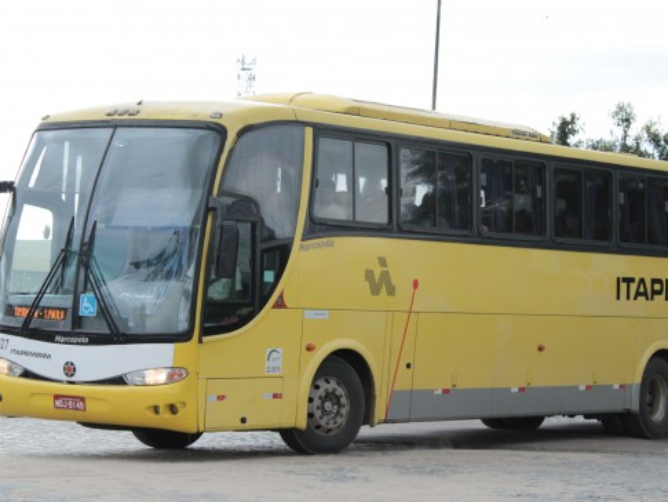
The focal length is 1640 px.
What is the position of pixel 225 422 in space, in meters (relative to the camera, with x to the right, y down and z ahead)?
(-1.02, 1.61, 15.47)

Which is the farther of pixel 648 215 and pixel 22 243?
pixel 648 215

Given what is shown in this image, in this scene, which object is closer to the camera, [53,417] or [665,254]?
[53,417]

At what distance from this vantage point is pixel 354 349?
17122 millimetres

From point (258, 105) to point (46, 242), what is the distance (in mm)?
2453

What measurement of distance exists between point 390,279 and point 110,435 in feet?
14.3

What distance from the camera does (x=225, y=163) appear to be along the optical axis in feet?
51.1

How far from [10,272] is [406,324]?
439cm

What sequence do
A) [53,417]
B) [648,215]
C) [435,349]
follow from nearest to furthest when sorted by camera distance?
[53,417]
[435,349]
[648,215]

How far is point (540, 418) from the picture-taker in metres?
23.3

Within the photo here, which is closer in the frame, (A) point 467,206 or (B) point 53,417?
(B) point 53,417

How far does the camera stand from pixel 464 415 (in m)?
18.8

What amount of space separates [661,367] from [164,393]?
9.53 meters

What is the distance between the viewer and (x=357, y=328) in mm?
17200

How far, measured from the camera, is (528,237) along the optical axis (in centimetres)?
1978

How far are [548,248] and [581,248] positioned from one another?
794mm

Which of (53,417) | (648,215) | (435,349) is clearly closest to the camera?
(53,417)

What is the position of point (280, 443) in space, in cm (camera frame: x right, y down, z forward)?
(-62, 222, 1901)

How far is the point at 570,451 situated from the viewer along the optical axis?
749 inches

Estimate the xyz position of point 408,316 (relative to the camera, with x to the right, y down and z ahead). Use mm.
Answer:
(814, 716, 17956)

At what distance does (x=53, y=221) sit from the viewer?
52.2 feet

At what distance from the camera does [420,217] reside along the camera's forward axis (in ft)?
59.3

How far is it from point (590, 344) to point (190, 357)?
24.6ft
